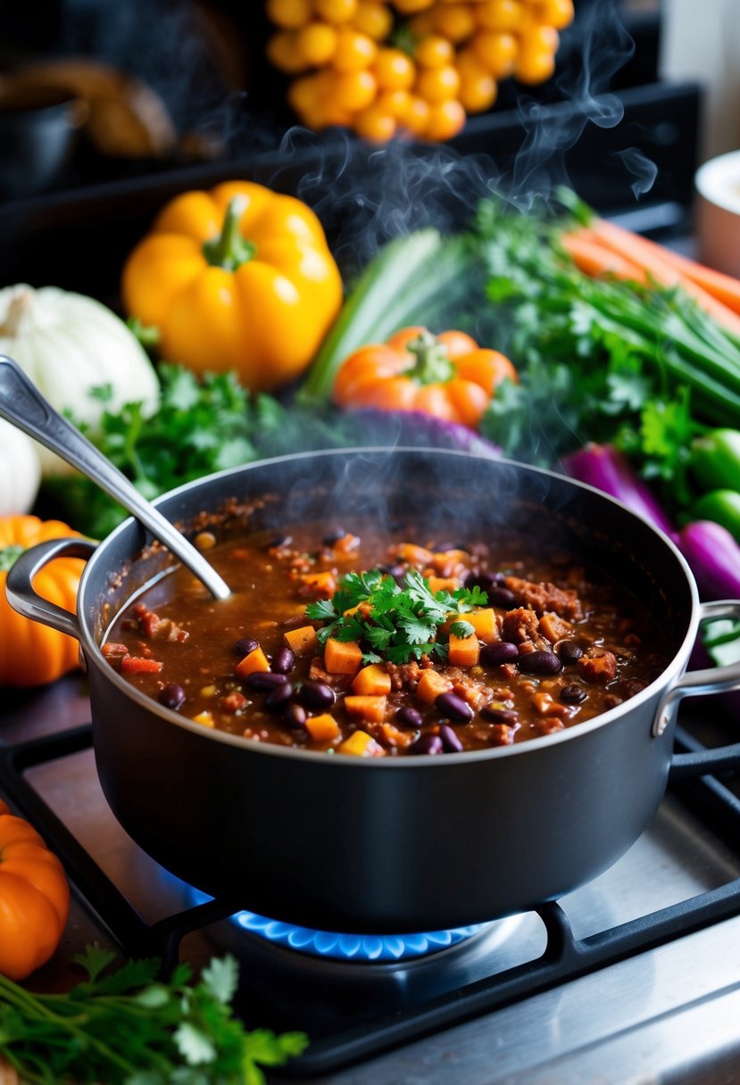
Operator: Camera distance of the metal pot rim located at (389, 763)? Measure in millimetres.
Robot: 657
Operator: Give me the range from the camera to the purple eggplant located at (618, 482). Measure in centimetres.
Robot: 93.8
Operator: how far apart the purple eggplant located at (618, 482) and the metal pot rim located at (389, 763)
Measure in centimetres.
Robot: 32.4
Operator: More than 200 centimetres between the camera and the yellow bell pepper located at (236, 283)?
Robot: nope
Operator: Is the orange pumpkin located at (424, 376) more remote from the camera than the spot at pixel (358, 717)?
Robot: yep
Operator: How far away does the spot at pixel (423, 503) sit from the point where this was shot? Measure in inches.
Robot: 35.3
